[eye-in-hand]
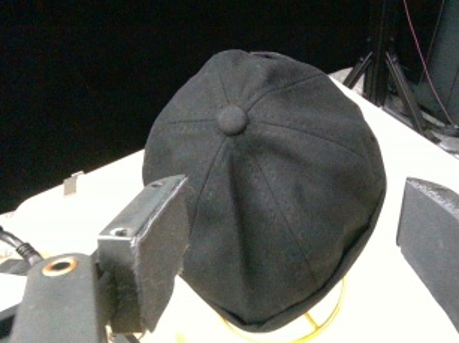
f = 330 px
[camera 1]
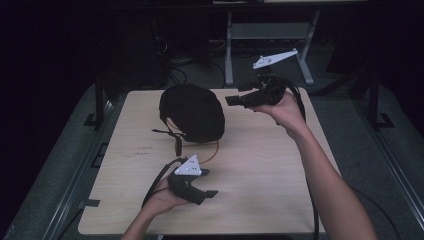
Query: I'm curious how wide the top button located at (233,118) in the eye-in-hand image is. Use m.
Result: 0.016 m.
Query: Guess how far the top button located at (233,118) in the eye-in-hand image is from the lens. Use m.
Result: 0.169 m.
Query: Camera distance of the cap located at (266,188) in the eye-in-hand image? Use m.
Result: 0.177 m.
